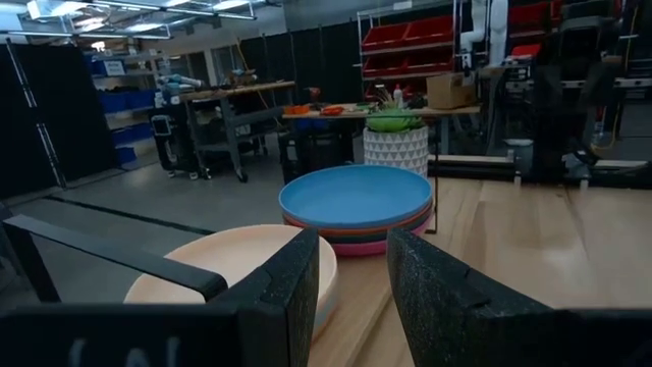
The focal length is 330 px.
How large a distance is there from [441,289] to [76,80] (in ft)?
17.338

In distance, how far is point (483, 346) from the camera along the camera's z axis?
54 mm

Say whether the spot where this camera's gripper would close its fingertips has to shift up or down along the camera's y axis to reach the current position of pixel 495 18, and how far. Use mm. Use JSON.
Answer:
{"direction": "up", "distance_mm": 1134}

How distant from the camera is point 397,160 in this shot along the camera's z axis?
25.18 inches

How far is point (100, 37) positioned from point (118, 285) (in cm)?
436.3

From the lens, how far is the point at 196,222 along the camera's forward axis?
268.9 centimetres

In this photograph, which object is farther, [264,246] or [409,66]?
[409,66]

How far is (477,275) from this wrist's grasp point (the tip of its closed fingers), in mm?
44

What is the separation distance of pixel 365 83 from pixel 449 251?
11.553 feet

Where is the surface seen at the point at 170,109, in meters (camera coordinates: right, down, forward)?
(-1.785, -0.872, 3.710)

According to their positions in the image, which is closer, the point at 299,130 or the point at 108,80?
the point at 299,130

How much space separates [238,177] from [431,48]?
8.129ft

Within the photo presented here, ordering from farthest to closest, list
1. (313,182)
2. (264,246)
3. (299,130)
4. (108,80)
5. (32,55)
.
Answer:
(108,80)
(32,55)
(299,130)
(313,182)
(264,246)

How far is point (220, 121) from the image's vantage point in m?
3.734

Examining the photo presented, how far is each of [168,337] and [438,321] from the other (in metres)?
0.055

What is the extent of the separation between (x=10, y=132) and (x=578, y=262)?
16.005 ft

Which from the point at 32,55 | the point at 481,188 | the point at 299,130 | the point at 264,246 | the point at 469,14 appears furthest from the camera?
the point at 32,55

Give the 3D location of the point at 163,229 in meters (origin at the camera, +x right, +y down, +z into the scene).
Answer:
(-1.318, 0.344, 2.622)

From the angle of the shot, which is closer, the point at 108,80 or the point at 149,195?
the point at 149,195

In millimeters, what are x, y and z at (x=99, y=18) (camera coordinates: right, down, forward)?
(-3285, -2405, 4673)

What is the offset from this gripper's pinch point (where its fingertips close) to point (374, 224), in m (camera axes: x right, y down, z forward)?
(0.038, 0.021, 0.235)

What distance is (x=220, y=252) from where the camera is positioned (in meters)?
0.367

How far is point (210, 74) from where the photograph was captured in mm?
4973

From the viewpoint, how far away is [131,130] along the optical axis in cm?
483.4

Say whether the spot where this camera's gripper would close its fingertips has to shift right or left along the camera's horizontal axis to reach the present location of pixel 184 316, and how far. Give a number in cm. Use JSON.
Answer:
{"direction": "left", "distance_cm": 2.5}

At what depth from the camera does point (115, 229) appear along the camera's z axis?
2705mm

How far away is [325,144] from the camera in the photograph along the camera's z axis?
2.970 metres
